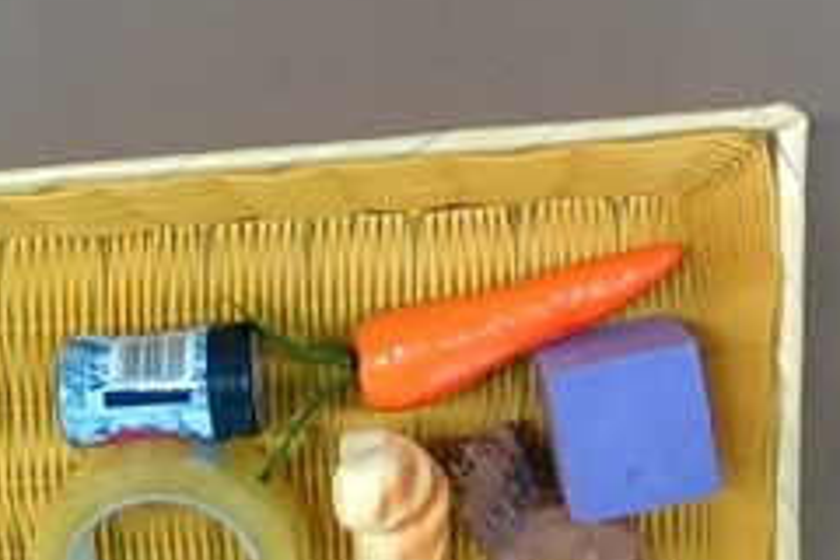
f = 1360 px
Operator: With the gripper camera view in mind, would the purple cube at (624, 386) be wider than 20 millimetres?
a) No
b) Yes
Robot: b
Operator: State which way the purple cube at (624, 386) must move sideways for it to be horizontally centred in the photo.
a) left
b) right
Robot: a
